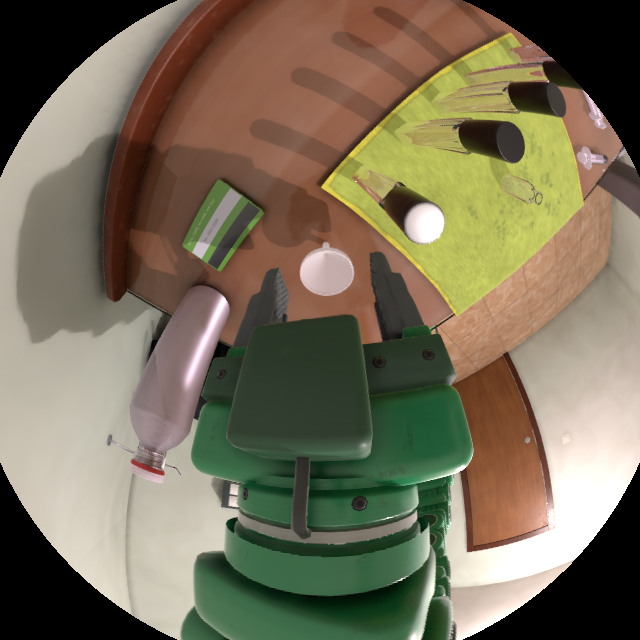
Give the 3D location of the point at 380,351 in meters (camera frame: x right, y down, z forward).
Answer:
(0.021, 0.011, 0.071)

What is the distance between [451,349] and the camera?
5.228ft

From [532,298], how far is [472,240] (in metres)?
1.902

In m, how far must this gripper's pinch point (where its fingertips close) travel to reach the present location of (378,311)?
0.049

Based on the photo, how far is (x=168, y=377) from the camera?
14.0 cm

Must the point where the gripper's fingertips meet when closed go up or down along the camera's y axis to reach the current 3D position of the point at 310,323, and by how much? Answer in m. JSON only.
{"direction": "down", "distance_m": 0.034}

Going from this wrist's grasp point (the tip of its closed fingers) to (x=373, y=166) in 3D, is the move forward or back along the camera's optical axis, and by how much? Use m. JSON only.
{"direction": "back", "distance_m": 0.021}

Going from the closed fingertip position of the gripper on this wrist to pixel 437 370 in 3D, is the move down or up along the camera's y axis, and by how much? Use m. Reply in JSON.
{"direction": "down", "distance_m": 0.050}

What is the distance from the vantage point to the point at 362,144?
12.0cm

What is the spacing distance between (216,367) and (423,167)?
0.662 ft

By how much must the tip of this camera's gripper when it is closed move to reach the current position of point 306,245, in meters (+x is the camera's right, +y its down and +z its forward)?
(-0.018, -0.038, 0.040)

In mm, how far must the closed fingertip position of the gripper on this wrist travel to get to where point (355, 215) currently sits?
68

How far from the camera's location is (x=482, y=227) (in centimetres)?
15.9

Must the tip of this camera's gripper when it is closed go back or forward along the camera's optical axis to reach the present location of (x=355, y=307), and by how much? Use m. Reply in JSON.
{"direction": "forward", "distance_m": 0.097}

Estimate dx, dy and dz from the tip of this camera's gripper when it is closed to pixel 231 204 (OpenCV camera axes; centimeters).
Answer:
(-8.3, -6.9, 0.2)

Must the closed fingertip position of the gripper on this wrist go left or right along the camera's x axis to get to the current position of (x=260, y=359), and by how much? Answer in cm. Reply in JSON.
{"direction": "left", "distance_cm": 2.0}

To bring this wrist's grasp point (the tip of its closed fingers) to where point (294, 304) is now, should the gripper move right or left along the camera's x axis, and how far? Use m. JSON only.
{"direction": "left", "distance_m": 0.035}

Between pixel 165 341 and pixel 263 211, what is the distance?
151mm

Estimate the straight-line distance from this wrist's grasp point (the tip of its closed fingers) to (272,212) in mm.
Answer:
80

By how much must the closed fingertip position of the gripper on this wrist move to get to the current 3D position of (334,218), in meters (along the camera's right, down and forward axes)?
(0.008, -0.057, 0.019)
